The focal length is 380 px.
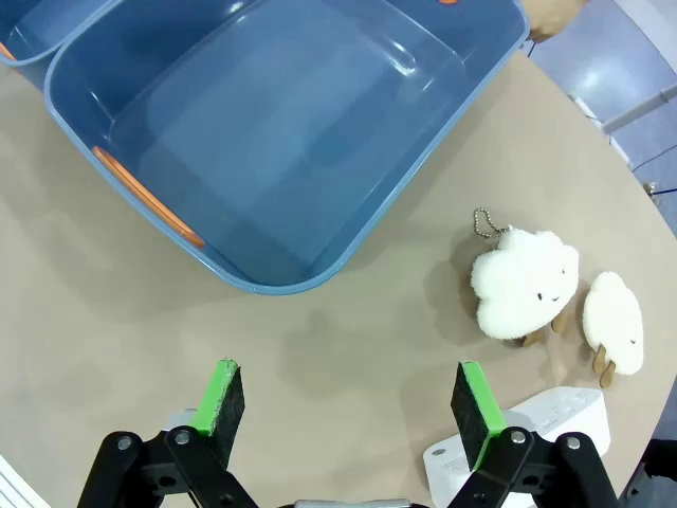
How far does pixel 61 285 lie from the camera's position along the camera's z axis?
0.722ft

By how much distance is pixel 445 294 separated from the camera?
265mm

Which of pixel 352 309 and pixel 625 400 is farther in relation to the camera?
pixel 625 400

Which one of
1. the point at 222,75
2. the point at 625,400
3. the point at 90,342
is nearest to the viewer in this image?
the point at 90,342

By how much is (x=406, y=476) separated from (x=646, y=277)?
1.019ft

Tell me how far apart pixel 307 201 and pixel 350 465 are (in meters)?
0.181

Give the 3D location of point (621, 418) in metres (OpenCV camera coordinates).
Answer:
(0.277, 0.154, 0.280)

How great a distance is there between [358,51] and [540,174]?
184 millimetres

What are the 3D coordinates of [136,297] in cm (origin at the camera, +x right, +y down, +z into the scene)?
(-13.4, 2.4, 22.9)

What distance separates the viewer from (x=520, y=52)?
0.317m

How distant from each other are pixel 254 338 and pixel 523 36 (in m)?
0.271

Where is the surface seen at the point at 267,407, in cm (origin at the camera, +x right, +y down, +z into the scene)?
(-4.7, 9.5, 23.4)

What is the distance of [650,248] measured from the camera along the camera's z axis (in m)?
0.314

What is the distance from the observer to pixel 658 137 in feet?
4.611

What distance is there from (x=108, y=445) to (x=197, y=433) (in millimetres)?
26

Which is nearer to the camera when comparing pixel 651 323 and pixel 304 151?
pixel 304 151

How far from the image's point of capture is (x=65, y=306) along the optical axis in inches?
8.61

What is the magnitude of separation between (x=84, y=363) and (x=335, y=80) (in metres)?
0.273

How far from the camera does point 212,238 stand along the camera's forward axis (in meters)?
0.239

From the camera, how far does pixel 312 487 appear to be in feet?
0.757

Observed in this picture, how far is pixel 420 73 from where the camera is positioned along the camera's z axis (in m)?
0.281

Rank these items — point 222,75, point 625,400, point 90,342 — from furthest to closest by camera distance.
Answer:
point 625,400 > point 222,75 > point 90,342
